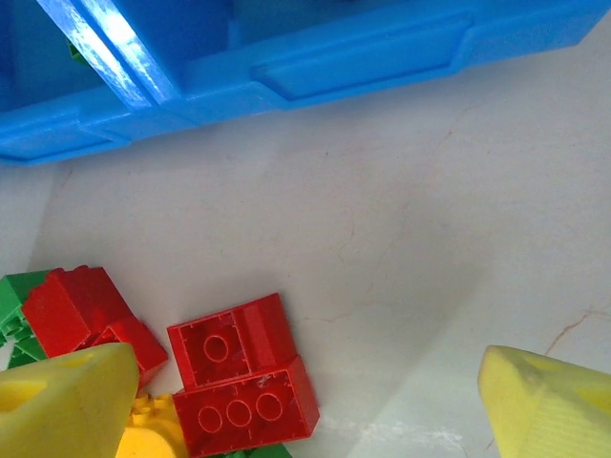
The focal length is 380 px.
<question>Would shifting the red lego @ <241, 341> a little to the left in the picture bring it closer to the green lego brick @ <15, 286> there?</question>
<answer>Yes.</answer>
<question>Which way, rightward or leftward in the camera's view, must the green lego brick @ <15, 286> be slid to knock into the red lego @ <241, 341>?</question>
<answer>Rightward.</answer>
